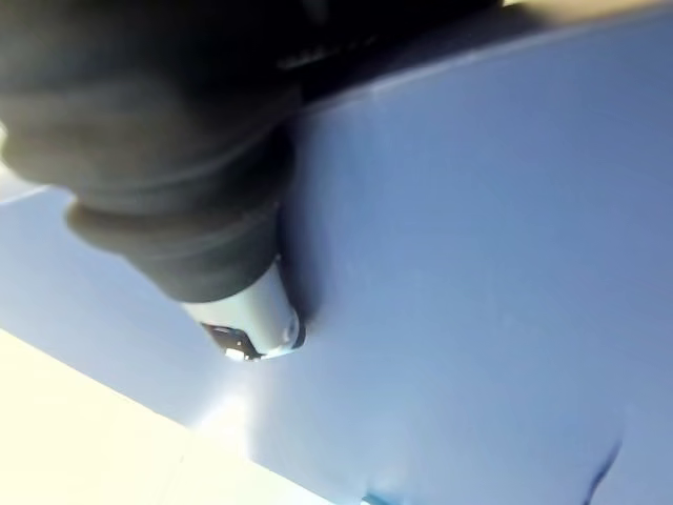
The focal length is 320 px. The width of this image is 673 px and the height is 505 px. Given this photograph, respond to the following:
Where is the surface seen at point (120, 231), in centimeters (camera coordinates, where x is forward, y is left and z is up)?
(6.1, 4.0, 0.6)

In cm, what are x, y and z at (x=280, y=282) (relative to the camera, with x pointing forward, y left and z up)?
(10.7, 1.6, -0.6)

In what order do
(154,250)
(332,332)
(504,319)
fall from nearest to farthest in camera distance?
(154,250) < (504,319) < (332,332)

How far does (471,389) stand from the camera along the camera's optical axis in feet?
0.44

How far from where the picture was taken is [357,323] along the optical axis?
12.7 centimetres

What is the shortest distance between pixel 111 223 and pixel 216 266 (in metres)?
0.02

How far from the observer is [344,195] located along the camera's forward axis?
0.09 meters

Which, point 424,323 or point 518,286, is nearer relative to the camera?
point 518,286

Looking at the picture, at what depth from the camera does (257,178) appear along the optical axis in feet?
0.20

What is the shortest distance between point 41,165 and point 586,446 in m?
0.22

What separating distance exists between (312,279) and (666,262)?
10.4 centimetres

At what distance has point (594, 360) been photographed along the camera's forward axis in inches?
4.53

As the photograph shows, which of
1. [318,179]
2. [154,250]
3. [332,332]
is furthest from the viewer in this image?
[332,332]

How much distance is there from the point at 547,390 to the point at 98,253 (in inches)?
7.80

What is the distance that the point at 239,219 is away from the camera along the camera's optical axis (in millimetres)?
63

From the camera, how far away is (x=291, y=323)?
4.85 inches

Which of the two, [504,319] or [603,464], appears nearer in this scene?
[504,319]

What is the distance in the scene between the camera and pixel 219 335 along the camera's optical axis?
10.5cm

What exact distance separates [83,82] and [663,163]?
12.3cm

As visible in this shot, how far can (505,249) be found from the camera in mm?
88

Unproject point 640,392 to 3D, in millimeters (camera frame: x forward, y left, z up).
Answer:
(117, -118, -48)

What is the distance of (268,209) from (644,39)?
0.09m

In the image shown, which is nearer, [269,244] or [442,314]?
[269,244]
